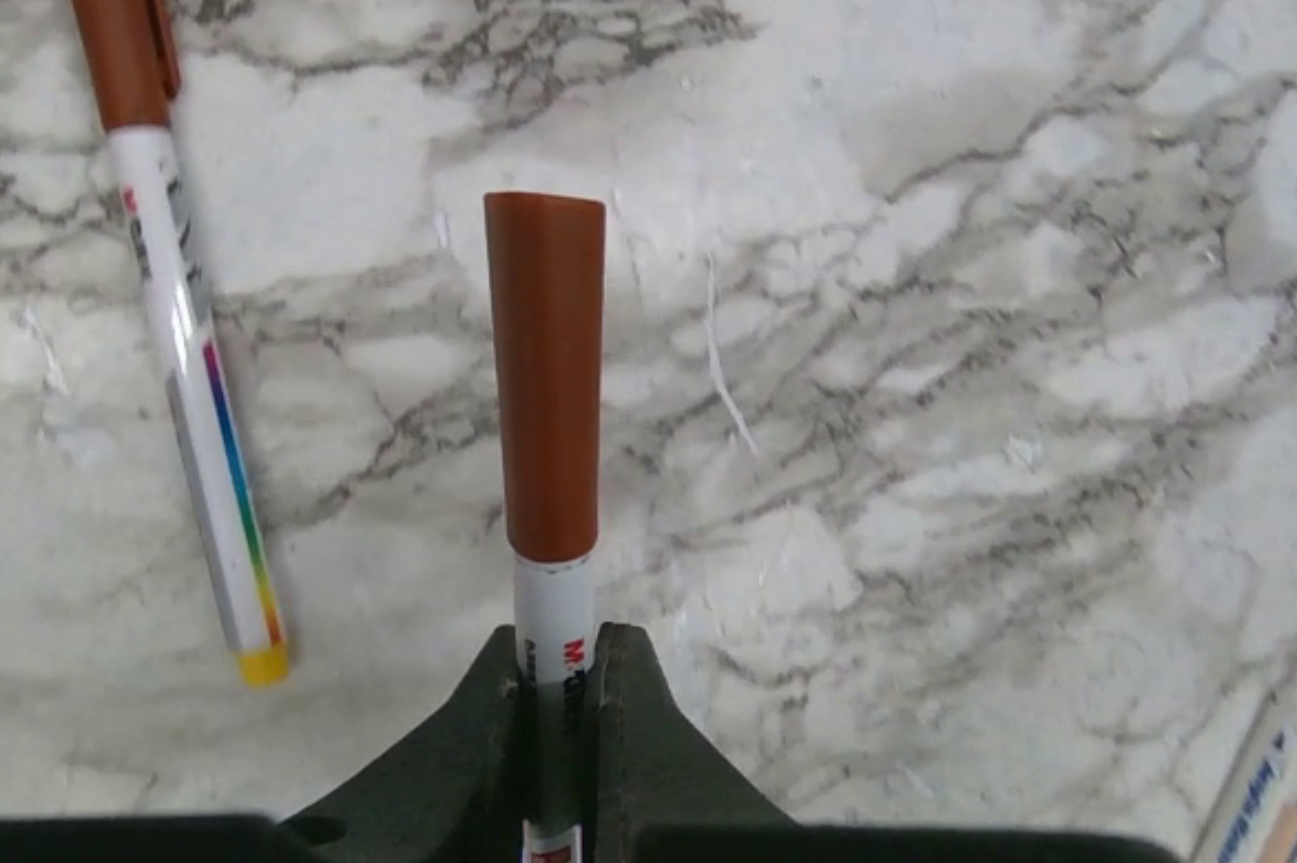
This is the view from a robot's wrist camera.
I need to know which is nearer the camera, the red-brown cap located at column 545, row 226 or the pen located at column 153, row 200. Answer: the red-brown cap
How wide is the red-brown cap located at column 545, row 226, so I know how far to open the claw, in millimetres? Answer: 10 millimetres
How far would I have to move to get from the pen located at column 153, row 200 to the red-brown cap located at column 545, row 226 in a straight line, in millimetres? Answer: 102 millimetres
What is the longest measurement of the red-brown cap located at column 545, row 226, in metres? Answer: 0.040 metres
